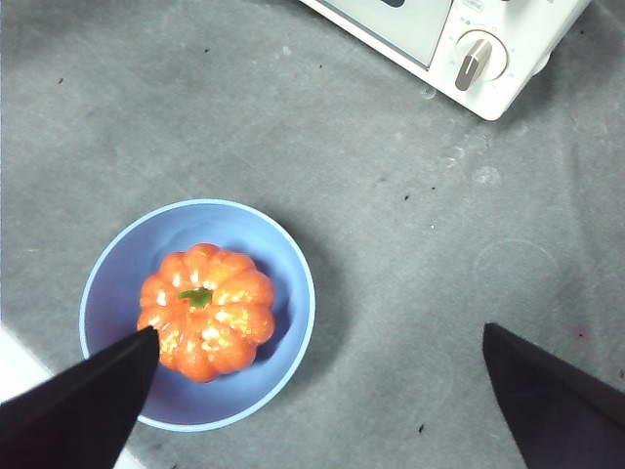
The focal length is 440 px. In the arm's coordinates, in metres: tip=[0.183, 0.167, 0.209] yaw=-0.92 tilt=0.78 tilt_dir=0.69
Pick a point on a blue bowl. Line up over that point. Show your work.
Blue bowl: pixel (181, 405)
Going straight down, the gripper lands at: (327, 388)
Offset right in the image: about -0.086 m
Offset up in the image: about -0.012 m
Image right, in the arm's axes = (cos(yaw), sin(yaw)) = (cos(-0.92), sin(-0.92)) = (0.606, -0.796)
Image up, in the arm's axes = (-sin(yaw), cos(yaw)) = (0.796, 0.606)
Move = offset right * image right + offset up * image up = -0.086 * (0.606, -0.796) + (-0.012) * (0.796, 0.606) = (-0.062, 0.061) m
New position = tip + move = (0.183, 0.167) + (-0.062, 0.061) = (0.121, 0.228) m
Length of the move = sqrt((-0.062)^2 + 0.061^2) = 0.087 m
Lined up to begin with (within 0.02 m)? 0.087 >= 0.02, so no
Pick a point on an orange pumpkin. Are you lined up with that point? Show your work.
Orange pumpkin: pixel (207, 302)
Going straight down, the gripper lands at: (327, 388)
Offset right in the image: about -0.070 m
Offset up in the image: about 0.042 m
Image right, in the arm's axes = (cos(yaw), sin(yaw)) = (cos(-0.92), sin(-0.92)) = (0.606, -0.796)
Image up, in the arm's axes = (-sin(yaw), cos(yaw)) = (0.796, 0.606)
Move = offset right * image right + offset up * image up = -0.070 * (0.606, -0.796) + 0.042 * (0.796, 0.606) = (-0.009, 0.081) m
New position = tip + move = (0.183, 0.167) + (-0.009, 0.081) = (0.174, 0.248) m
Length of the move = sqrt((-0.009)^2 + 0.081^2) = 0.081 m
Lined up (within 0.02 m)? 0.081 >= 0.02, so no
